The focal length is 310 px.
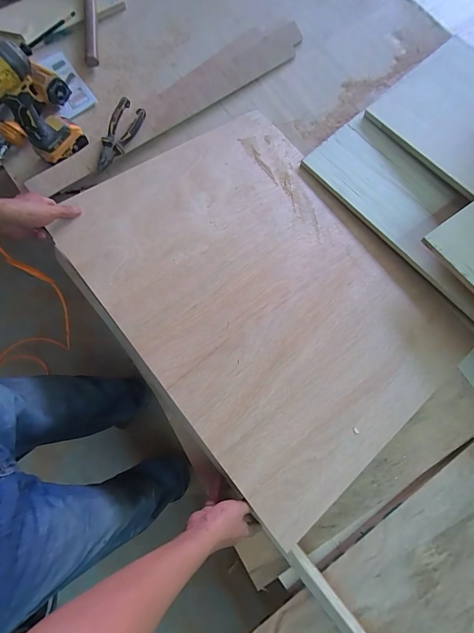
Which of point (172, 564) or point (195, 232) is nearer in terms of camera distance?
point (172, 564)

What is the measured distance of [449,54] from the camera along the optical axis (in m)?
0.786

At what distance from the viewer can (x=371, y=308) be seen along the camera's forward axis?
66.8cm

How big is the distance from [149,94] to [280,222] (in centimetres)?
49.4

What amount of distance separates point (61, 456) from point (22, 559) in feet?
2.309

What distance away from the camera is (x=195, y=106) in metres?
0.799

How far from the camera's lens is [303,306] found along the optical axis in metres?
0.650

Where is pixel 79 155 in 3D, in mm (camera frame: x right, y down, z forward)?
(-376, -387, 760)

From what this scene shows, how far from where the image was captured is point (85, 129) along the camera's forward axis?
811 millimetres

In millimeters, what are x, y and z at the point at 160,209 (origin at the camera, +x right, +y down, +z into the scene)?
(-164, -234, 687)

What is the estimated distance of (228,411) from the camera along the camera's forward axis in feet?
1.899

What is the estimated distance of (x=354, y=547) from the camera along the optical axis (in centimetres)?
59.5

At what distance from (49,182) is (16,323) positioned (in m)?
0.763

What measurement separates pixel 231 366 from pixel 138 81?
783mm

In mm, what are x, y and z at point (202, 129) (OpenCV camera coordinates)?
(-88, -483, 798)

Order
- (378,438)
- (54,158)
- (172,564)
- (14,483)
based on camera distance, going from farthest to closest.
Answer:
(54,158) → (378,438) → (14,483) → (172,564)

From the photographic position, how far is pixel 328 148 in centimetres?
74.6

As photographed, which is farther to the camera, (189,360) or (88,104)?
(88,104)

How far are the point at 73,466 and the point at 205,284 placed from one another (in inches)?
33.68

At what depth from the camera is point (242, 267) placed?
659 mm

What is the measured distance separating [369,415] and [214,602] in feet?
2.943

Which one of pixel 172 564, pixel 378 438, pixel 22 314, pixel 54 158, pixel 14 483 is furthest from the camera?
pixel 22 314
